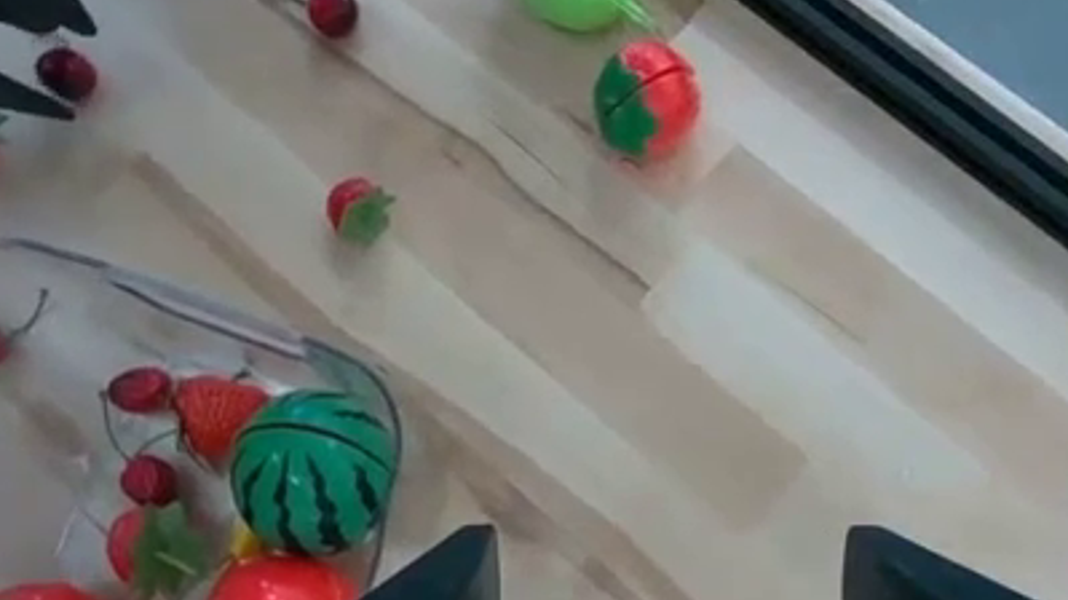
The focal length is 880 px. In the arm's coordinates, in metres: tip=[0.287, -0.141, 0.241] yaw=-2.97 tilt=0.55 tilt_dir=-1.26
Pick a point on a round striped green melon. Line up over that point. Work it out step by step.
Round striped green melon: at (317, 470)
Going straight down, the gripper lands at: (690, 572)
Gap right in the picture ~ -0.129 m
Gap up in the picture ~ 0.035 m
Picture right, in the arm's axes = (cos(yaw), sin(yaw)) = (cos(-2.97), sin(-2.97)) = (-0.985, -0.171)
Picture up, in the arm's axes = (-sin(yaw), cos(yaw)) = (0.171, -0.985)
Move = gap right * picture right + gap up * picture up = -0.129 * (-0.985, -0.171) + 0.035 * (0.171, -0.985) = (0.133, -0.012) m
Goal = tip + move = (0.287, -0.141) + (0.133, -0.012) = (0.420, -0.153) m
Length of the move = sqrt(0.133**2 + (-0.012)**2) = 0.134 m
Lined up before the move (within 0.02 m)? 0.134 >= 0.02, so no
